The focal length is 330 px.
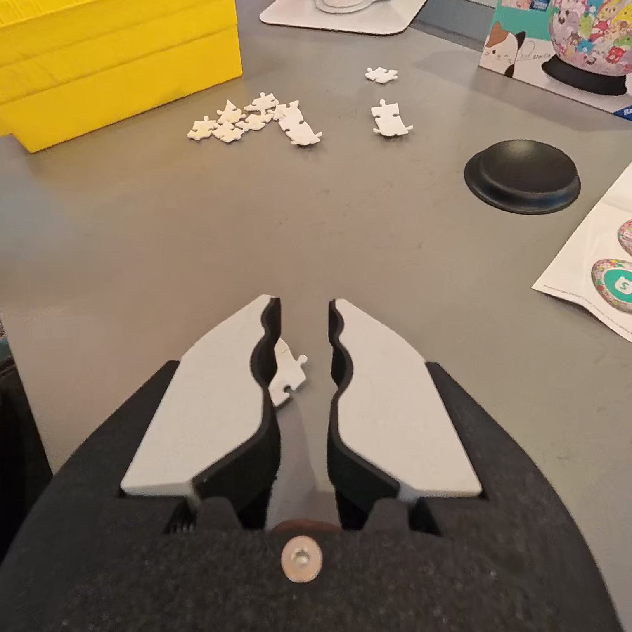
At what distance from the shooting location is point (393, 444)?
70 millimetres

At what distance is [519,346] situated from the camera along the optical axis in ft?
0.705

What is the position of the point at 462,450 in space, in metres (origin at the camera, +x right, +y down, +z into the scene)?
(0.031, 0.029, 0.070)

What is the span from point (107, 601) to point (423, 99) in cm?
45.7

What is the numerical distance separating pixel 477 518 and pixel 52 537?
0.072 metres

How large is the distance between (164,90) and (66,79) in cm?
9.7

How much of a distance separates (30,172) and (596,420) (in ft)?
1.728

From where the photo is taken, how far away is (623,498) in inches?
6.59

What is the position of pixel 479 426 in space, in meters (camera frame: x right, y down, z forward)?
(0.037, 0.025, 0.075)

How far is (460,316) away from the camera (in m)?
0.229

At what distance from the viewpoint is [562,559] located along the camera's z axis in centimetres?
5.3

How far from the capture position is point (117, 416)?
2.90 inches

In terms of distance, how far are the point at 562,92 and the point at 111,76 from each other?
18.52 inches

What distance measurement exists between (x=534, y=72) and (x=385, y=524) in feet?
1.581

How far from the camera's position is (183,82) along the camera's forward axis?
0.399 meters

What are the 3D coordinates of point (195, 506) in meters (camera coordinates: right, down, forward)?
(-0.023, 0.036, 0.060)

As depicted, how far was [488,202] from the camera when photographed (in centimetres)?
28.5

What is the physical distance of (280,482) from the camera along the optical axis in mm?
178
